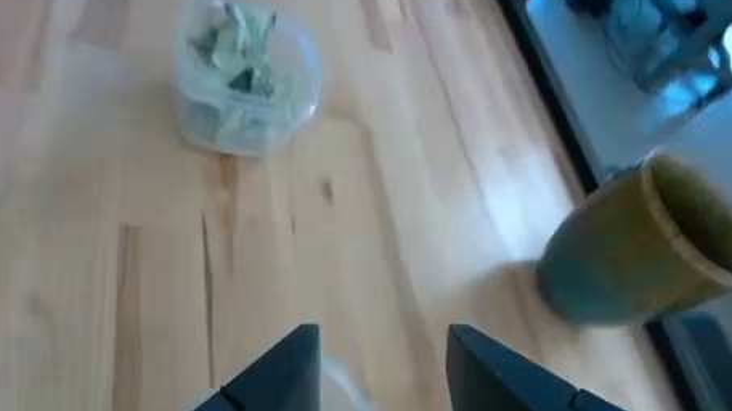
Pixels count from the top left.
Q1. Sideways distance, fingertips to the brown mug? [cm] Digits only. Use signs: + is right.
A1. 16.6

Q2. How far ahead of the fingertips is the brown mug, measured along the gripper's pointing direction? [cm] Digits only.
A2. 19.1

